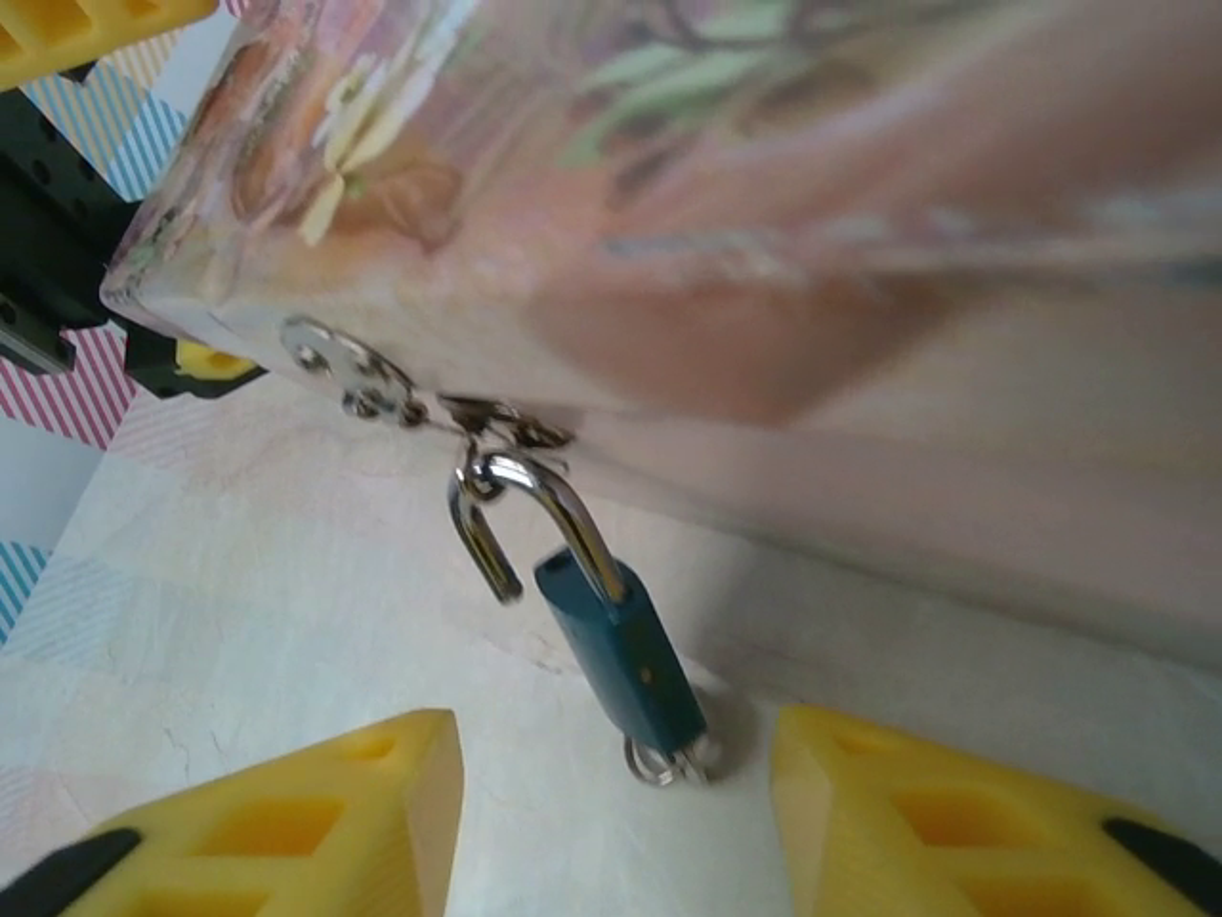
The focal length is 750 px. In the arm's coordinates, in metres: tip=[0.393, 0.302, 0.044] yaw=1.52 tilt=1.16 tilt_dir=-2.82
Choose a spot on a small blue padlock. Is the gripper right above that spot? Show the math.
Small blue padlock: at (600, 602)
Where the gripper would land: (709, 767)
Offset right in the image ≈ 0.000 m
Offset up in the image ≈ 0.018 m
Image right, in the arm's axes = (cos(yaw), sin(yaw)) = (cos(1.52), sin(1.52)) = (0.051, 0.999)
Image up, in the arm's axes = (-sin(yaw), cos(yaw)) = (-0.999, 0.051)
Move = offset right * image right + offset up * image up = 0.000 * (0.051, 0.999) + 0.018 * (-0.999, 0.051) = (-0.018, 0.001) m
New position = tip + move = (0.393, 0.302) + (-0.018, 0.001) = (0.375, 0.303) m
Length of the move = sqrt((-0.018)^2 + 0.001^2) = 0.018 m
Lined up (within 0.02 m)? 0.018 < 0.02, so yes
